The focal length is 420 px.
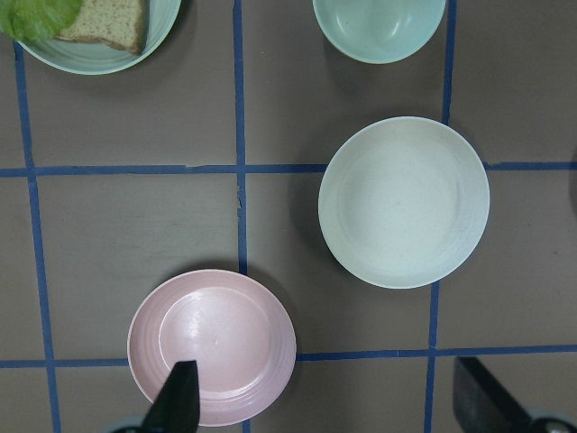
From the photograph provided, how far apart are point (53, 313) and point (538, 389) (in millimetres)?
646

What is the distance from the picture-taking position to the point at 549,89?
49.9 cm

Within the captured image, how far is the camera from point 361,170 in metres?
0.498

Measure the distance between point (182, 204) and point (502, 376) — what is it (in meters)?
0.479

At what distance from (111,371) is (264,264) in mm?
243

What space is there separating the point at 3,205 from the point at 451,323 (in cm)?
57.4

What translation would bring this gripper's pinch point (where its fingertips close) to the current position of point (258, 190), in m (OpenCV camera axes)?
(-0.053, -0.089, 0.344)

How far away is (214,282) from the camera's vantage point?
0.520m

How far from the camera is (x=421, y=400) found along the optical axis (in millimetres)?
561

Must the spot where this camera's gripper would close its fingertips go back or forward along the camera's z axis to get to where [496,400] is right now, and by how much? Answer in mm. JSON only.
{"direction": "back", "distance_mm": 43}

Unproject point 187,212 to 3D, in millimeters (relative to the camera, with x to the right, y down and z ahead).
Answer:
(-127, -4, 506)

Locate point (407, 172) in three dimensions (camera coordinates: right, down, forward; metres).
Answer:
(0.138, -0.052, 0.501)

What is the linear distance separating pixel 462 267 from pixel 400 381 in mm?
172

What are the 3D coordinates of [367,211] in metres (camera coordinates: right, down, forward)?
(0.091, -0.005, 0.508)

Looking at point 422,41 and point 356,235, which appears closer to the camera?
point 422,41

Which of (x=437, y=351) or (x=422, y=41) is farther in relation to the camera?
(x=437, y=351)

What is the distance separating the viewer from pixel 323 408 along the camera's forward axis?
0.557 m

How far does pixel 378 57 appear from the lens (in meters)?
0.453

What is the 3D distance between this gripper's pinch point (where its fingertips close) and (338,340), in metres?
0.398

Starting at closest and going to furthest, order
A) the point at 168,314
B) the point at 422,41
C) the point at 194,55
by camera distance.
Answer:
the point at 422,41, the point at 194,55, the point at 168,314

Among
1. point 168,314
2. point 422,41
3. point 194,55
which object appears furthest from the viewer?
point 168,314

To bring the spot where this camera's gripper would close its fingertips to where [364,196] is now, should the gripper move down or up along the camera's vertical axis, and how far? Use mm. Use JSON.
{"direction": "up", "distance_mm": 82}

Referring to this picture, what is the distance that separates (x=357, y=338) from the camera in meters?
0.542

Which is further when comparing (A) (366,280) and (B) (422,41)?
(A) (366,280)

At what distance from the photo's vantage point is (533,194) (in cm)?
51.9

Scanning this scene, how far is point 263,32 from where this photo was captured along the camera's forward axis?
47.5 centimetres

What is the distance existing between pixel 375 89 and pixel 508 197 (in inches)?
8.43
